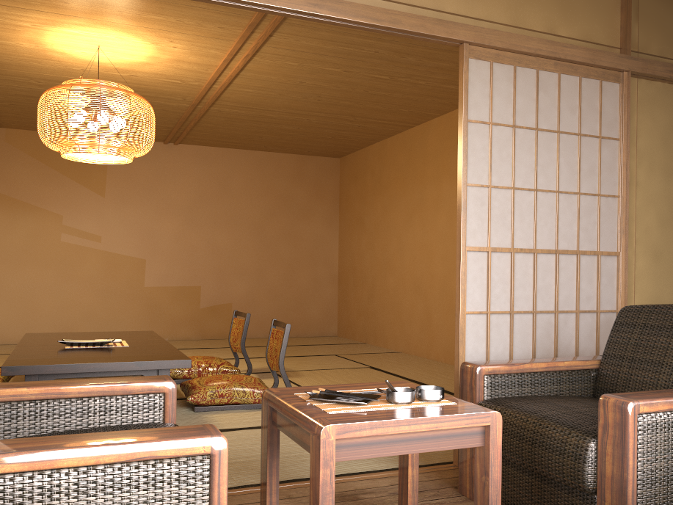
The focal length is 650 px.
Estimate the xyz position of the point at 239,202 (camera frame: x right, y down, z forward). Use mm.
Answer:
(-1277, -661, 8639)

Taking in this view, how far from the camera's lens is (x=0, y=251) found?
758 centimetres

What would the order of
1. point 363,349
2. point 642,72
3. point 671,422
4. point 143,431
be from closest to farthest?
point 143,431
point 671,422
point 642,72
point 363,349

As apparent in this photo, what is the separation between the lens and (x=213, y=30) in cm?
445

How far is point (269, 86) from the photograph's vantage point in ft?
18.8

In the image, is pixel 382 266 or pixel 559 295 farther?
pixel 382 266

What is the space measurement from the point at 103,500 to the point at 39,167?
288 inches

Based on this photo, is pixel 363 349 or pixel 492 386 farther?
pixel 363 349

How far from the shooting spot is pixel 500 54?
308 centimetres

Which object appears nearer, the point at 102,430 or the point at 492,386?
the point at 102,430

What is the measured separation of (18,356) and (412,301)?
4.22 meters

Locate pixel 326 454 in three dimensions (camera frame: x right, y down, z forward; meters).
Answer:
(-0.02, 0.50, 1.59)

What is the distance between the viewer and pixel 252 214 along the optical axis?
8695 mm

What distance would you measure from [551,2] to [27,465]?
10.1 ft

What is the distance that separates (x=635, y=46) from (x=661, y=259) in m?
1.14

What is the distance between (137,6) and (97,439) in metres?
3.42

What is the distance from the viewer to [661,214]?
351 cm

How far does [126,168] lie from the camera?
320 inches

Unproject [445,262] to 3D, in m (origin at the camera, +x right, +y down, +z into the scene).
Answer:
(1.09, 0.10, 6.50)

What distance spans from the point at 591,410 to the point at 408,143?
5.37 meters

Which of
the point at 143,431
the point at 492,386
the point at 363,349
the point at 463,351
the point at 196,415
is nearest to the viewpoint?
the point at 143,431

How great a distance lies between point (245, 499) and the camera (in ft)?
8.14

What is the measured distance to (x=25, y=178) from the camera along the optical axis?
303 inches
